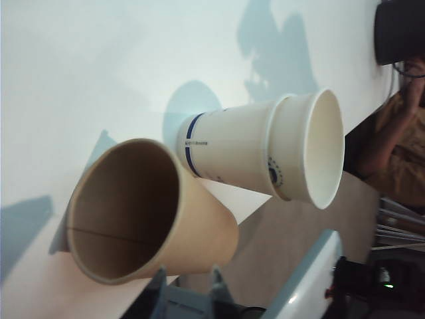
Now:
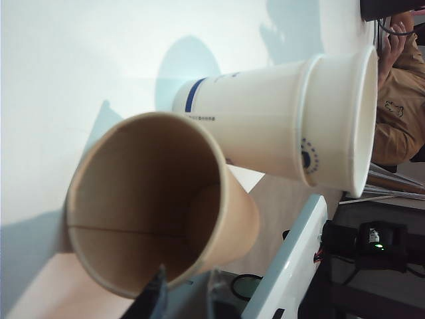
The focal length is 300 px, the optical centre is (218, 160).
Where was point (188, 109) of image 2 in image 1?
[188, 136]
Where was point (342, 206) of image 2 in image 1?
[375, 252]
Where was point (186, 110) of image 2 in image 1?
[187, 137]
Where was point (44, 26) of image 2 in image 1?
[82, 74]
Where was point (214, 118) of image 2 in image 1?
[206, 143]
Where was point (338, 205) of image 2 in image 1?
[370, 250]
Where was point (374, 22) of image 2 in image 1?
[391, 66]
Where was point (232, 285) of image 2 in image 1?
[240, 315]
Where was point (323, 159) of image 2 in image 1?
[285, 174]
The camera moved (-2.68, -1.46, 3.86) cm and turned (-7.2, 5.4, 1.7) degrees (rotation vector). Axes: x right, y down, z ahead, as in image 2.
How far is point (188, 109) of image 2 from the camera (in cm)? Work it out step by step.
Same point in image 1: (188, 136)
Lens distortion: small
With the camera's turn undone = (188, 136) rotated by (7.2, -5.4, -1.7) degrees = (157, 98)
Disparity in x = 157 - 188 = -31 px
Pixels from centre = 157 - 218 = -61 px
Depth = (focal length · move right - pixels from centre · move ahead) / disparity = (300 · (-2.68) - (-61) · 3.86) / (-31) = (-804 - (-235.46)) / (-31) = -568.54 / (-31) = 18.3 cm
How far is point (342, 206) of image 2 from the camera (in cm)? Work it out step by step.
Same point in image 1: (375, 252)
Lens distortion: small
With the camera's turn undone = (375, 252) rotated by (7.2, -5.4, -1.7) degrees = (339, 205)
Disparity in x = 339 - 342 = -3 px, too small to triangulate
Depth ≈ 475.7 cm
